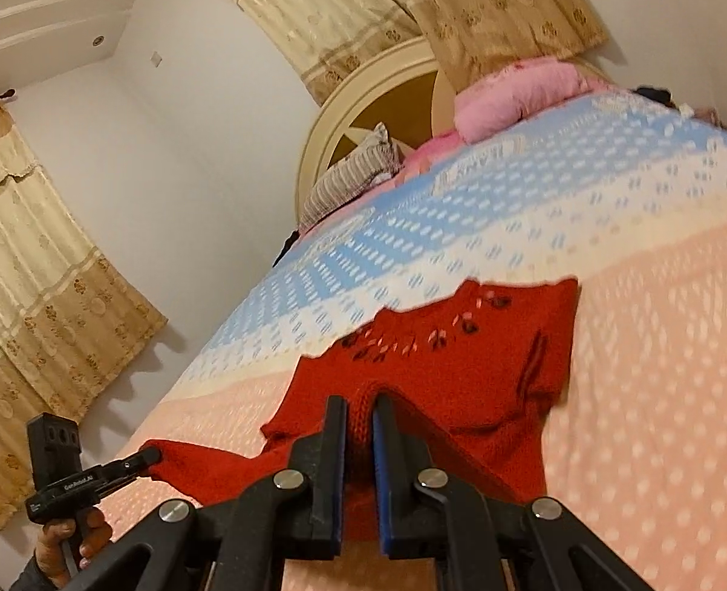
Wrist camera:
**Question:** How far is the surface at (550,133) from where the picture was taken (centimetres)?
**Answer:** 85.7 cm

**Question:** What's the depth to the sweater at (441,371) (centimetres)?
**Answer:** 38.5 cm

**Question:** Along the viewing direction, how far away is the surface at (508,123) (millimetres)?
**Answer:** 1158 mm

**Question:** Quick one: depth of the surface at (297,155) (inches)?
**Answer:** 84.4 in

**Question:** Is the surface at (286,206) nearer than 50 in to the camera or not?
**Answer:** no

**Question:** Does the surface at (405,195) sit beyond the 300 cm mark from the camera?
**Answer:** no

